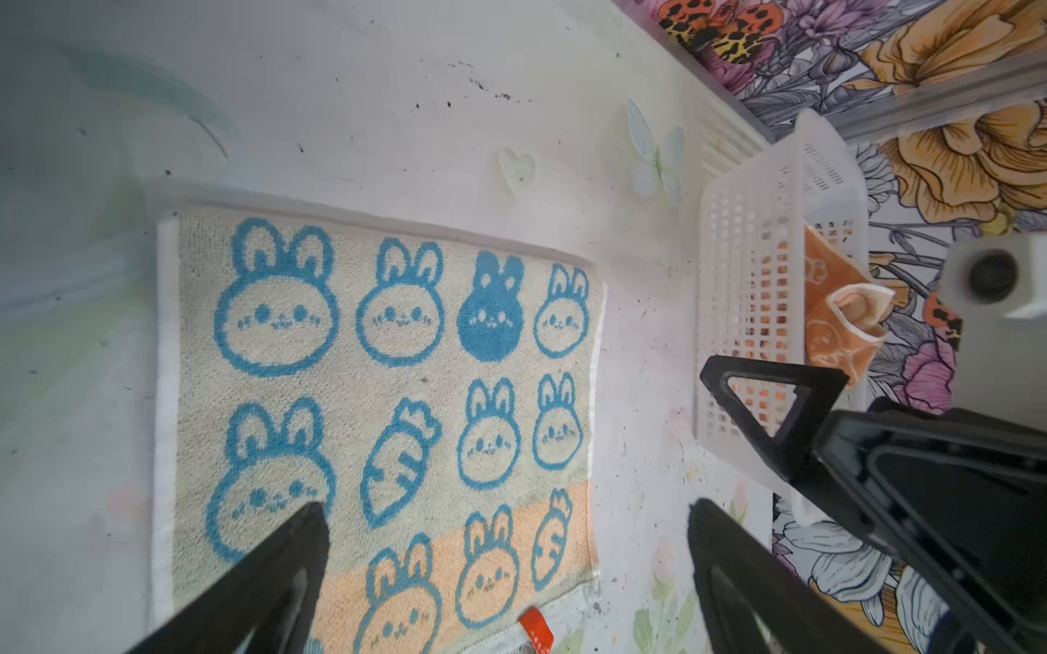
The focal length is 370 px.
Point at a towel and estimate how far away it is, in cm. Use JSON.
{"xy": [383, 366], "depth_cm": 20.5}
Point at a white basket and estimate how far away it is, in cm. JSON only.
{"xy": [801, 182], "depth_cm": 31.5}
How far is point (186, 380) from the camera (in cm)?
15.5
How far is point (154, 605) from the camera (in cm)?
14.9
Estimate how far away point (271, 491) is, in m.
0.17
